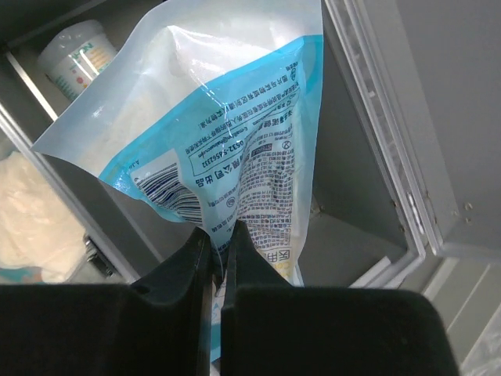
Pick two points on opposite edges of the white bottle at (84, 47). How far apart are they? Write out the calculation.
Actual size ≈ 4.3 cm
Edges: (51, 81), (103, 29)
Size in pixels = √((103 − 51)² + (81 − 29)²) = 74 px
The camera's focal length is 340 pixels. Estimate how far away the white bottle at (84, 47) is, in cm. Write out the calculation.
Distance from the camera = focal length × actual size / size in pixels = 340 × 4.3 / 74 = 19.8 cm
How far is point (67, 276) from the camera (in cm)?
25.4
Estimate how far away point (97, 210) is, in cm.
16.1
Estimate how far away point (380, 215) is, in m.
0.249
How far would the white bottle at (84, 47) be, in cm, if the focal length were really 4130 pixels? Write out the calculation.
Distance from the camera = focal length × actual size / size in pixels = 4130 × 4.3 / 74 = 240.0 cm
